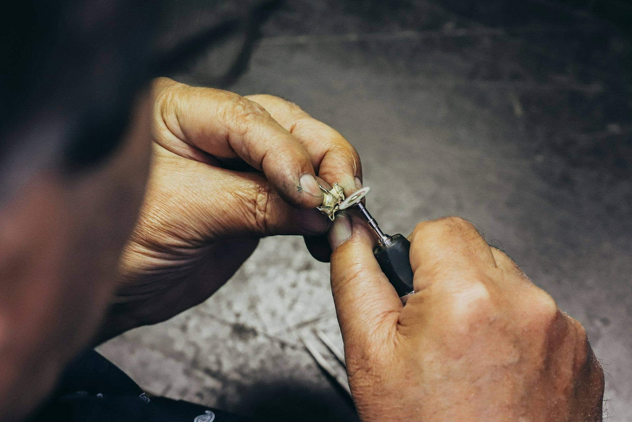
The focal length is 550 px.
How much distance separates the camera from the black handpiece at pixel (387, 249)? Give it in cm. 21.6 cm
